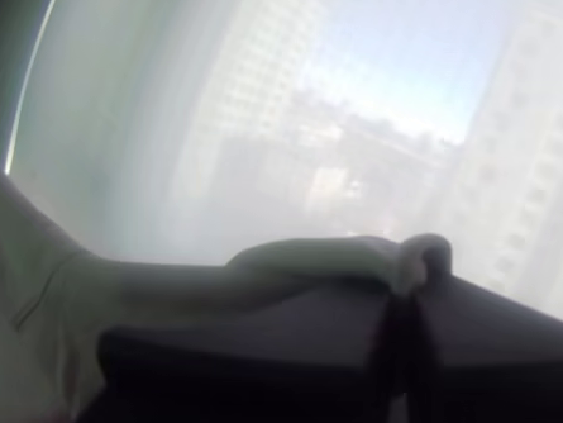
Tell me how far into the scene point 537,0 sits, measured from the camera.

Estimated at 56.9 centimeters.

Tell me how far into the scene point 152,22 sits, measured from the camera.

Estimated at 93.1 centimeters.

Tell me how far into the scene point 432,9 sits, measured from the camera.

Estimated at 65.2 centimeters.

